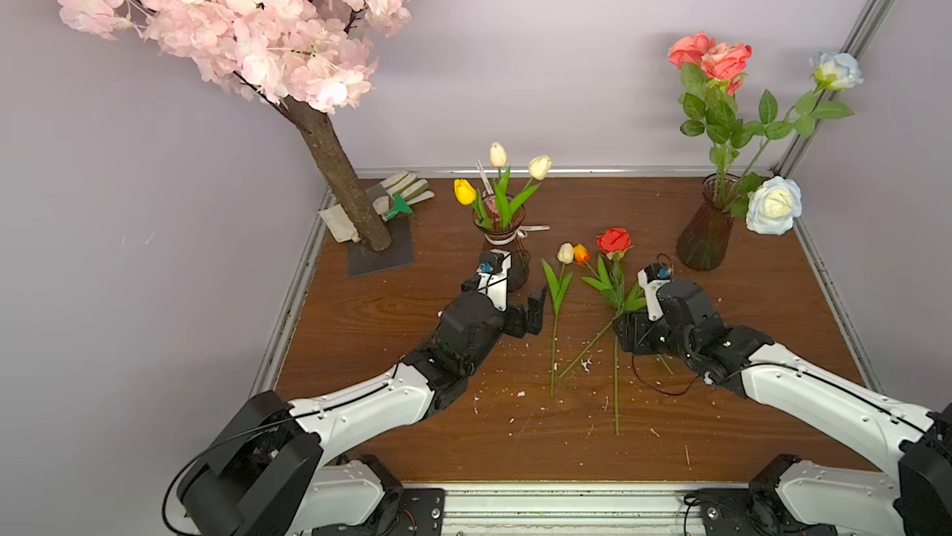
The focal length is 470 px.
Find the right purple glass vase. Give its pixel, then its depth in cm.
(702, 242), 97.8 cm
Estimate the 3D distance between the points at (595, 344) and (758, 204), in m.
0.408
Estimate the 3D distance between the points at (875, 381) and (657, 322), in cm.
52.9
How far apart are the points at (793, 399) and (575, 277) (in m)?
0.541
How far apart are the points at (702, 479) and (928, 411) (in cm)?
42.0
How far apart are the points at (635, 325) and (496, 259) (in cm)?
25.0
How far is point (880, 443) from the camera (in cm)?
44.9
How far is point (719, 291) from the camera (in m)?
1.019
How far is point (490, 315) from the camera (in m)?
0.643
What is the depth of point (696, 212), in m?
0.976
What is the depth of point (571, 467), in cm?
79.6
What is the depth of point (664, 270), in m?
0.765
